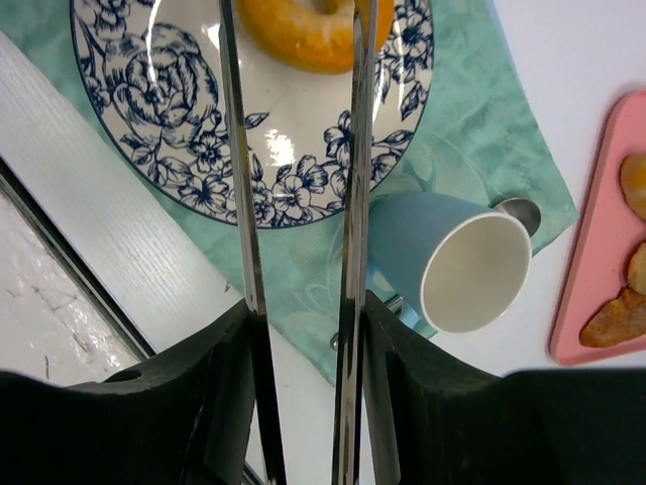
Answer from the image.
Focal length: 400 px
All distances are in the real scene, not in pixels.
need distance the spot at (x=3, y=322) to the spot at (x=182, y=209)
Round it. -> I get 5 inches.
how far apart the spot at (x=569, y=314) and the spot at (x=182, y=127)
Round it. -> They're about 17 inches apart.
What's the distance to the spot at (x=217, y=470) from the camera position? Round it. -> 3 inches, roughly.
